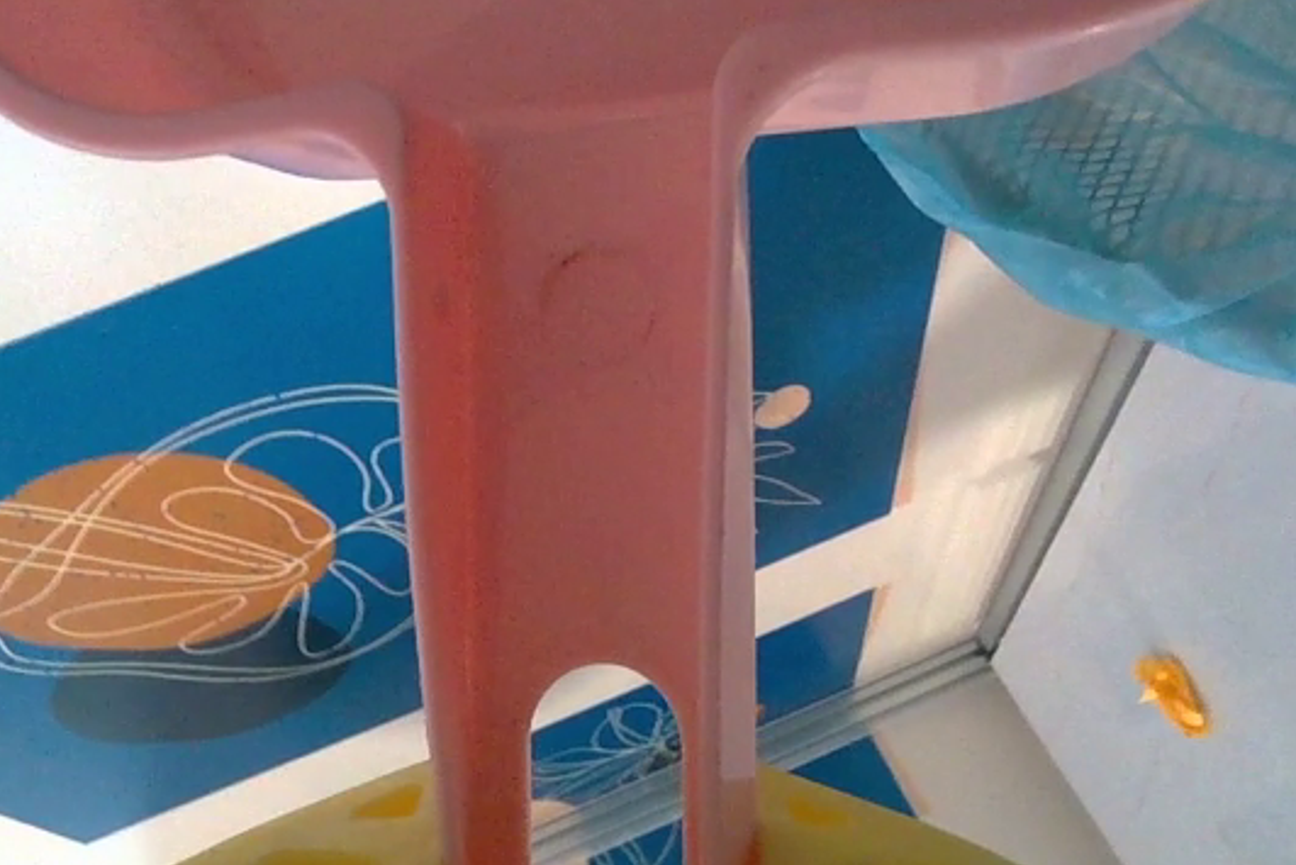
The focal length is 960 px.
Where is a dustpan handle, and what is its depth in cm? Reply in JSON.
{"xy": [576, 308], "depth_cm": 7.3}
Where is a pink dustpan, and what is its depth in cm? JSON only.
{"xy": [554, 62], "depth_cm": 10.4}
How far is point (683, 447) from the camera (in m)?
0.072
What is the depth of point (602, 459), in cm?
7.4
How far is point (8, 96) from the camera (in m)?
0.083
